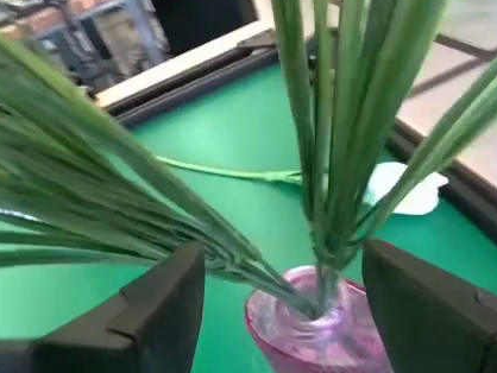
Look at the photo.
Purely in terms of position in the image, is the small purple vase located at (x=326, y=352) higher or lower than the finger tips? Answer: lower
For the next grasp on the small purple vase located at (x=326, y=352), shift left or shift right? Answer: right
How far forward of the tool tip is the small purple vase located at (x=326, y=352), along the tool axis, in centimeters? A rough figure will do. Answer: approx. 3 centimeters
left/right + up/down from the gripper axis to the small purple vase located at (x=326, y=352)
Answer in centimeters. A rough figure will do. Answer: right 2 centimeters; down 6 centimeters
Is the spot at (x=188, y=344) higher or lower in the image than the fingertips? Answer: lower
